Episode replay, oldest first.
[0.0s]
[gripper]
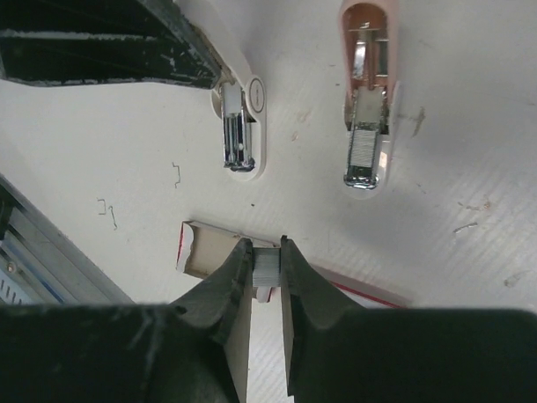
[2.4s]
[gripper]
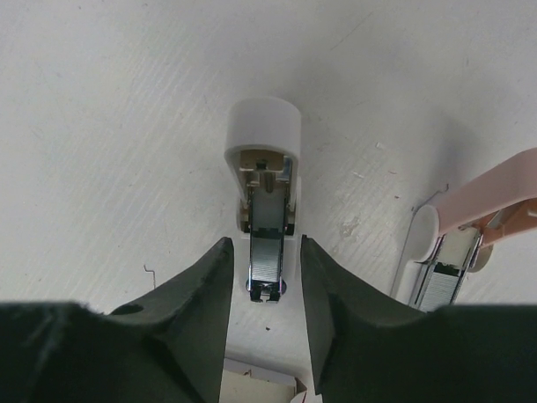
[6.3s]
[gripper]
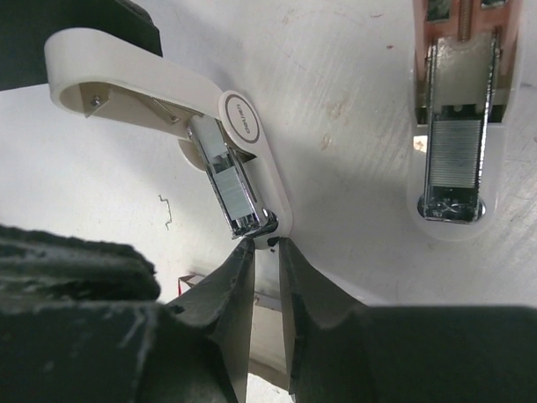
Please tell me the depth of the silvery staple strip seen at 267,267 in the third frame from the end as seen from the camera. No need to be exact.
6 in.

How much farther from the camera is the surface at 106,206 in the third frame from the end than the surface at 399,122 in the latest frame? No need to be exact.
7 in.

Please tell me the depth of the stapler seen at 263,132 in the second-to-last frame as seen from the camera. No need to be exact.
4 in.

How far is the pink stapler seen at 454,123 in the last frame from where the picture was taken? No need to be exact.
4 in.

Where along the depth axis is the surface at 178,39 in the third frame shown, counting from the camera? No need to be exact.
6 in.

